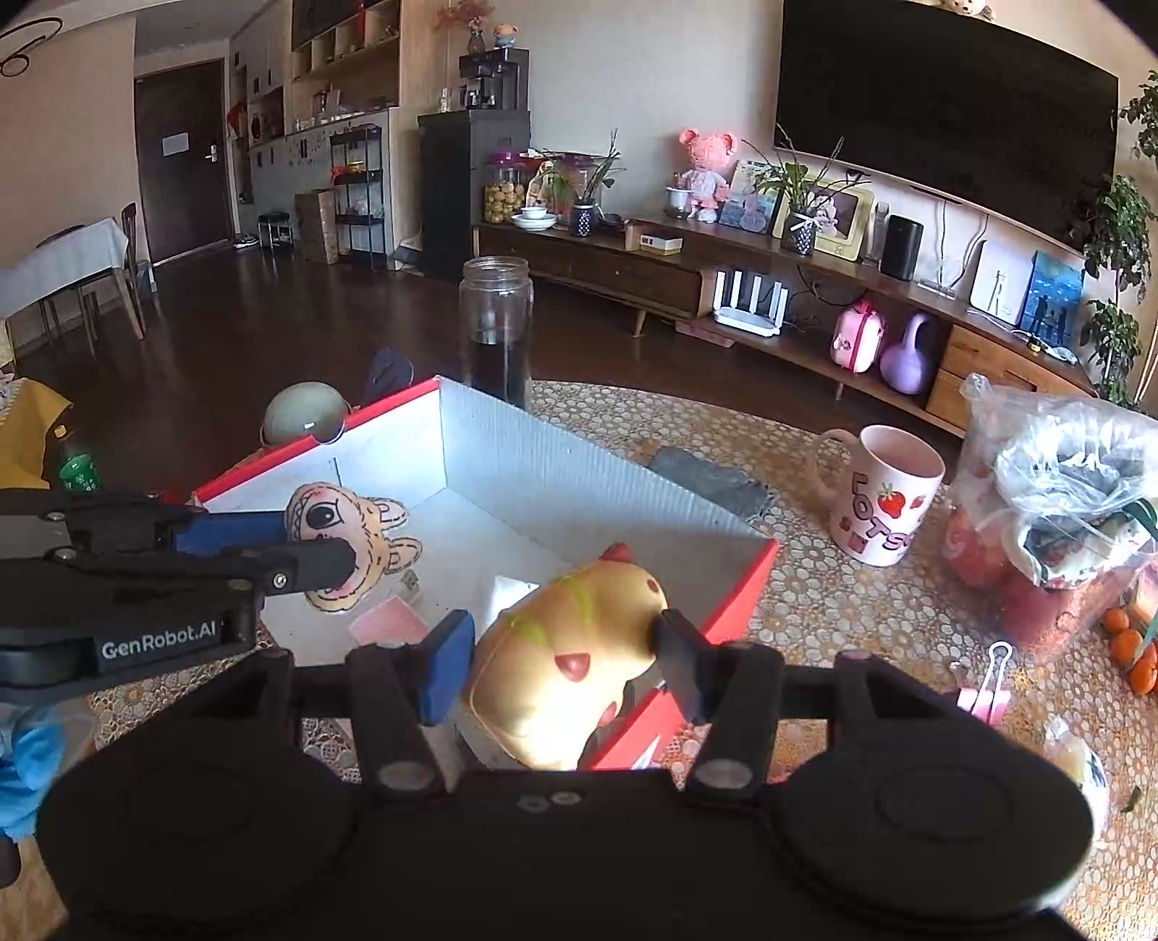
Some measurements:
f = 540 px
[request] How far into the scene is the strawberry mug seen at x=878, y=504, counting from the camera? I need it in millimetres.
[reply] 373
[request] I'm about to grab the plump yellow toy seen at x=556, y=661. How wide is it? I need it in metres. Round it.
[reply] 0.04
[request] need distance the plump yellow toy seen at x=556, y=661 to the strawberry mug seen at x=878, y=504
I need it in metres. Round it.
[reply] 0.35
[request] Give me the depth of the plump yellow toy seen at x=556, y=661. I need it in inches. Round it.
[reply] 5
